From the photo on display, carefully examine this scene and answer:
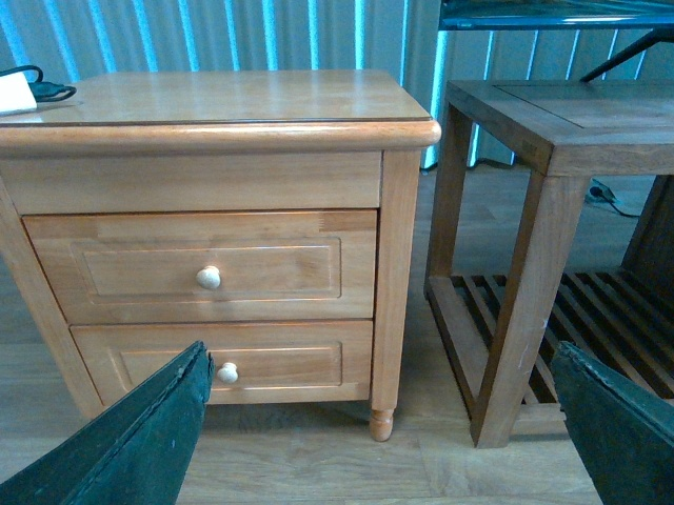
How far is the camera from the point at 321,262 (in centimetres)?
46.9

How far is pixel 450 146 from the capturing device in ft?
2.54

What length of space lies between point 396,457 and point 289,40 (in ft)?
4.43

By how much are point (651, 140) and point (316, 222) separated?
344 mm

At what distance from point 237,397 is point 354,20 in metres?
1.32

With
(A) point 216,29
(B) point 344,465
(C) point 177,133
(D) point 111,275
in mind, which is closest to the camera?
(C) point 177,133

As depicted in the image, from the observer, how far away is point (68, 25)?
1405mm

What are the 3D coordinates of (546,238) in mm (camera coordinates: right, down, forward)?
(226, -21, 454)

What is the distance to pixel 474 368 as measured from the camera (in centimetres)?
71.0

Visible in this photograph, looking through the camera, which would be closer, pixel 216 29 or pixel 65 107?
pixel 65 107

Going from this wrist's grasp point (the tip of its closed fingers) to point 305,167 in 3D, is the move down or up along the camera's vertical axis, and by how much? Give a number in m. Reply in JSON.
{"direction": "up", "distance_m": 0.110}

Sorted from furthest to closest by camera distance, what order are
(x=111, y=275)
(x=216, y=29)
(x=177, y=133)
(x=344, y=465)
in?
(x=216, y=29), (x=344, y=465), (x=111, y=275), (x=177, y=133)

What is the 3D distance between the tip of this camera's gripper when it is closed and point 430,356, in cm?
74.5

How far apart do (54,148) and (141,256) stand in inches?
5.18

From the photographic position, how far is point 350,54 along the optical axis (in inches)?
57.70

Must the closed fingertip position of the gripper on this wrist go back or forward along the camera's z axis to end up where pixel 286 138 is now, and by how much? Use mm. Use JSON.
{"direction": "forward", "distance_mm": 286}

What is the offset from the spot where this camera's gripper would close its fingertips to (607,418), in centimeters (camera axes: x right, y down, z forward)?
(4.5, 0.9, -1.9)

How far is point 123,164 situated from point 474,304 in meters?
0.70

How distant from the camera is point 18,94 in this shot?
39.7 centimetres

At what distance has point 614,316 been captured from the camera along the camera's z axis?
32.10 inches

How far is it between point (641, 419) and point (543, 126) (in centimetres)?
45.4

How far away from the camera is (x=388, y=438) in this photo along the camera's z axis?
2.159 ft

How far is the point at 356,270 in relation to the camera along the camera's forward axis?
1.568ft

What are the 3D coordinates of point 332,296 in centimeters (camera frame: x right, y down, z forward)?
(-0.6, 4.5, 49.4)

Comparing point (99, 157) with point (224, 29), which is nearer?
point (99, 157)

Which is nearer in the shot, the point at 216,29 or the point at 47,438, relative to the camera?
the point at 47,438

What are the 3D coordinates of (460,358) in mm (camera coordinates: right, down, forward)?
(214, 175, 729)
